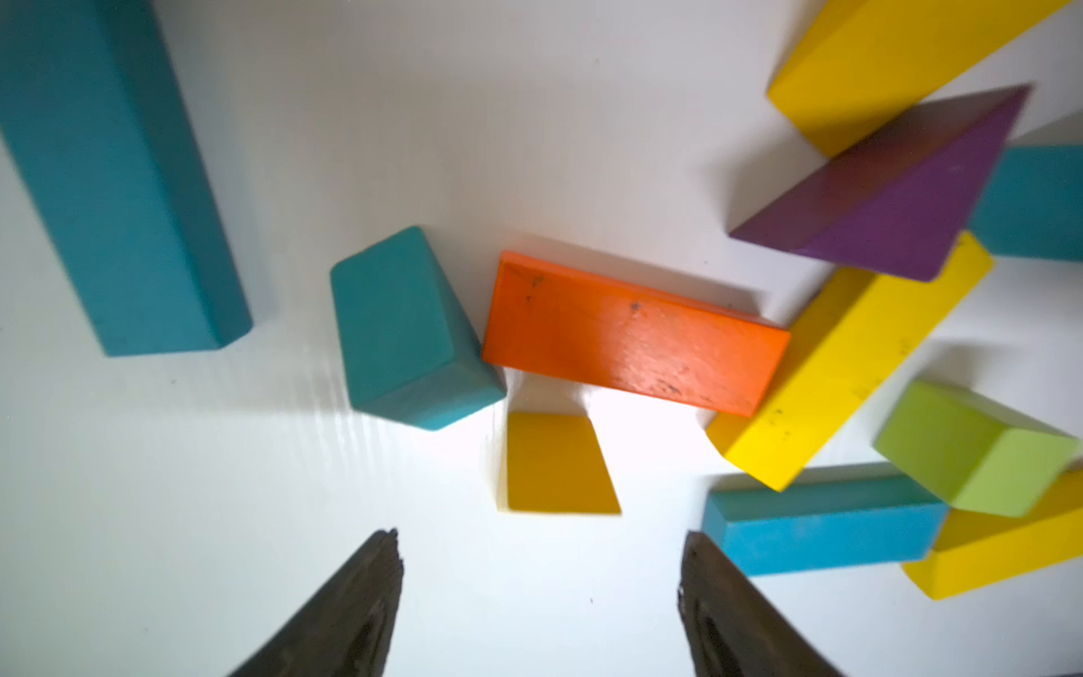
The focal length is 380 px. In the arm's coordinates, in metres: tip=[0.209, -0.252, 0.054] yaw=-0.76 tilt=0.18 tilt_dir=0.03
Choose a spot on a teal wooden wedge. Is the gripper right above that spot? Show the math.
Teal wooden wedge: pixel (405, 328)
Where the gripper would land: (526, 447)
Offset right in the picture ≈ -0.031 m
Offset up in the picture ≈ 0.050 m
Picture right, in the arm's axes = (cos(yaw), sin(yaw)) = (cos(-0.76), sin(-0.76)) = (0.725, -0.689)
Picture up, in the arm's axes = (-sin(yaw), cos(yaw)) = (0.689, 0.725)
Move = offset right × picture right + offset up × picture up = -0.031 × (0.725, -0.689) + 0.050 × (0.689, 0.725) = (0.012, 0.058) m
New position = tip + move = (0.209, -0.252) + (0.012, 0.058) = (0.221, -0.194) m
Distance to move = √(0.012² + 0.058²) = 0.059 m
Lined up (within 0.02 m)? 0.059 ≥ 0.02, so no
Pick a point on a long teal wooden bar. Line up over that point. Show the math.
Long teal wooden bar: pixel (117, 177)
Where the gripper would land: (526, 447)
Offset right in the picture ≈ -0.089 m
Offset up in the picture ≈ 0.084 m
Picture right, in the arm's axes = (cos(yaw), sin(yaw)) = (cos(-0.76), sin(-0.76)) = (0.725, -0.689)
Picture up, in the arm's axes = (-sin(yaw), cos(yaw)) = (0.689, 0.725)
Move = offset right × picture right + offset up × picture up = -0.089 × (0.725, -0.689) + 0.084 × (0.689, 0.725) = (-0.007, 0.122) m
New position = tip + move = (0.209, -0.252) + (-0.007, 0.122) = (0.202, -0.130) m
Distance to move = √((-0.007)² + 0.122²) = 0.122 m
Lined up to begin with (within 0.02 m)? 0.122 ≥ 0.02, so no
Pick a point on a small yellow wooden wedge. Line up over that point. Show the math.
Small yellow wooden wedge: pixel (556, 463)
Where the gripper would land: (526, 447)
Offset right in the picture ≈ 0.007 m
Offset up in the picture ≈ 0.011 m, after correcting for the viewing angle (in raw pixels, the point is below the landing spot)
Picture right, in the arm's axes = (cos(yaw), sin(yaw)) = (cos(-0.76), sin(-0.76)) = (0.725, -0.689)
Picture up, in the arm's axes = (-sin(yaw), cos(yaw)) = (0.689, 0.725)
Move = offset right × picture right + offset up × picture up = 0.007 × (0.725, -0.689) + 0.011 × (0.689, 0.725) = (0.013, 0.003) m
New position = tip + move = (0.209, -0.252) + (0.013, 0.003) = (0.222, -0.249) m
Distance to move = √(0.013² + 0.003²) = 0.013 m
Lined up to begin with (within 0.02 m)? 0.013 < 0.02, so yes
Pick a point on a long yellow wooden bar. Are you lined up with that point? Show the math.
Long yellow wooden bar: pixel (849, 364)
Where the gripper would land: (526, 447)
Offset right in the picture ≈ 0.101 m
Offset up in the picture ≈ 0.032 m
Picture right, in the arm's axes = (cos(yaw), sin(yaw)) = (cos(-0.76), sin(-0.76)) = (0.725, -0.689)
Picture up, in the arm's axes = (-sin(yaw), cos(yaw)) = (0.689, 0.725)
Move = offset right × picture right + offset up × picture up = 0.101 × (0.725, -0.689) + 0.032 × (0.689, 0.725) = (0.095, -0.046) m
New position = tip + move = (0.209, -0.252) + (0.095, -0.046) = (0.304, -0.298) m
Distance to move = √(0.095² + (-0.046)²) = 0.106 m
Lined up (within 0.02 m)? 0.106 ≥ 0.02, so no
